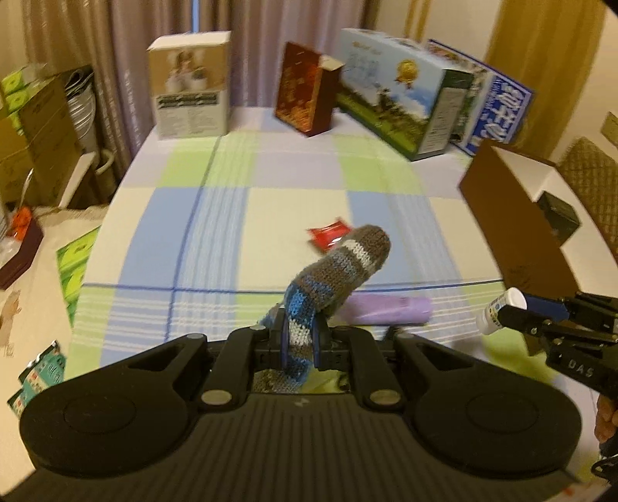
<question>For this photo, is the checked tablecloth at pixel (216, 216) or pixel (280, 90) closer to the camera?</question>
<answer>the checked tablecloth at pixel (216, 216)</answer>
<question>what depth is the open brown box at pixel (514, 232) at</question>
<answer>33.2 centimeters</answer>
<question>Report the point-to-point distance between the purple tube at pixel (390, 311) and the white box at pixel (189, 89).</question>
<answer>44.4 centimeters</answer>
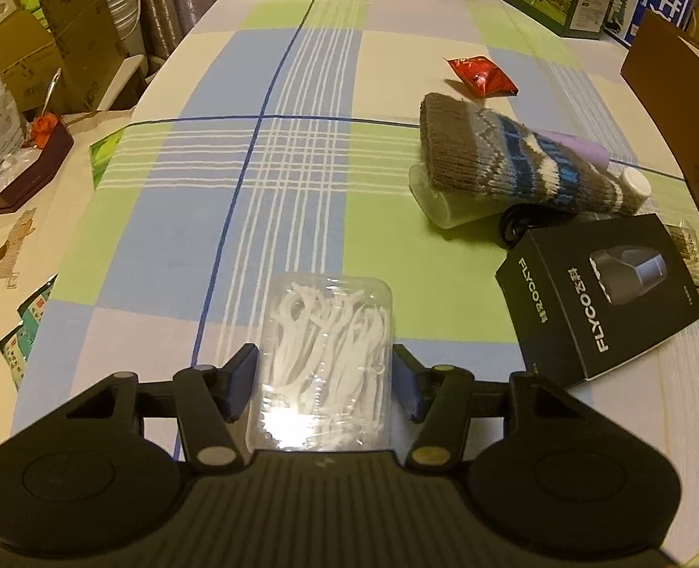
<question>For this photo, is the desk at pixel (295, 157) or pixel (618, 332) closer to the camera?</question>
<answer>pixel (618, 332)</answer>
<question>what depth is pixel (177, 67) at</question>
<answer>29.6 centimeters</answer>
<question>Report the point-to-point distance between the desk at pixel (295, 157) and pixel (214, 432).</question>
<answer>20.8 centimeters</answer>
